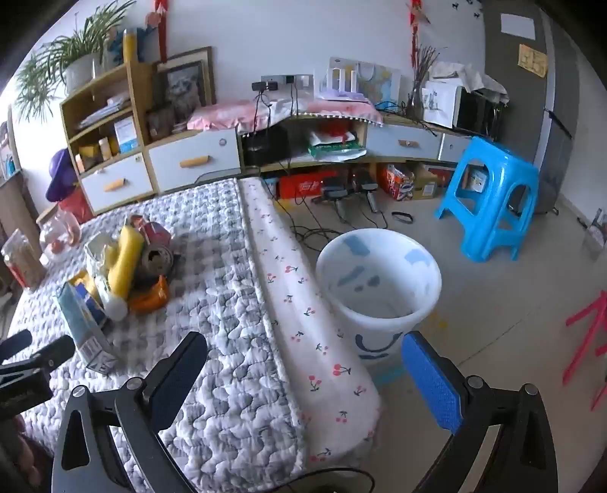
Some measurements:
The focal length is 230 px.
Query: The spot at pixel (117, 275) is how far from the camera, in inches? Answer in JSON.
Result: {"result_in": 9.0}
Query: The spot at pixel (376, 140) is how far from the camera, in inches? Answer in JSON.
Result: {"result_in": 35.9}
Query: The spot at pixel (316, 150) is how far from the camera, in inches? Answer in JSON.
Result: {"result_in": 35.1}
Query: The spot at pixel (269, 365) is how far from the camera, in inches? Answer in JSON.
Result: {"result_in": 8.3}
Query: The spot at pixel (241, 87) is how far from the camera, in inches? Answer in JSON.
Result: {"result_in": 32.6}
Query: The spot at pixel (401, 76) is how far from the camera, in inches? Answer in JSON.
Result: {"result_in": 35.4}
